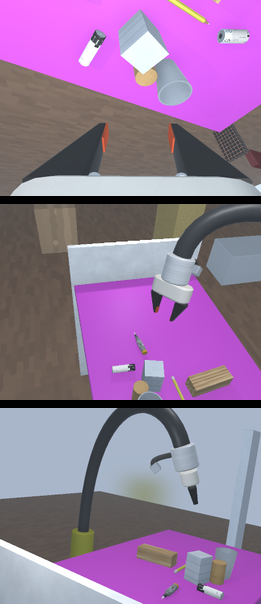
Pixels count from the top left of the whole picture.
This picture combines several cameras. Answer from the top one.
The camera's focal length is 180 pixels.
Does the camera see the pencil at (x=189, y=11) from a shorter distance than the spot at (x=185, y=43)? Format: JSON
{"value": true}
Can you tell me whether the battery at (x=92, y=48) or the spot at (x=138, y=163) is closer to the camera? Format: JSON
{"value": "battery at (x=92, y=48)"}
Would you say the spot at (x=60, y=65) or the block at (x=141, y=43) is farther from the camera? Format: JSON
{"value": "spot at (x=60, y=65)"}
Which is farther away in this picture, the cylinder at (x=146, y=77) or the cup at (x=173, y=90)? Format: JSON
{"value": "cup"}
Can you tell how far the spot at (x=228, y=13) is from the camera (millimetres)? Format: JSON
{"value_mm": 314}
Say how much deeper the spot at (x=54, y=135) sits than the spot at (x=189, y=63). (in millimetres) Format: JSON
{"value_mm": 1365}
